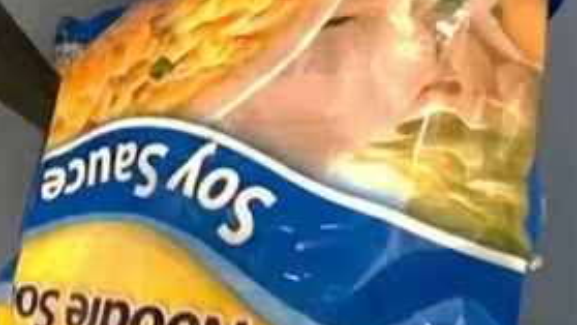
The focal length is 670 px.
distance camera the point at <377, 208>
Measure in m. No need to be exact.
~0.09m.
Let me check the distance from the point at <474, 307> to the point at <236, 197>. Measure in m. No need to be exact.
~0.03m.
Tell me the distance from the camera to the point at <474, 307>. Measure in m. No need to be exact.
~0.08m.
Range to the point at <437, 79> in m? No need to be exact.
~0.09m.
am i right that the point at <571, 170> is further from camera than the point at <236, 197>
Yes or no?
Yes.
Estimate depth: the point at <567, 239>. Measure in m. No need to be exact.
~0.12m.
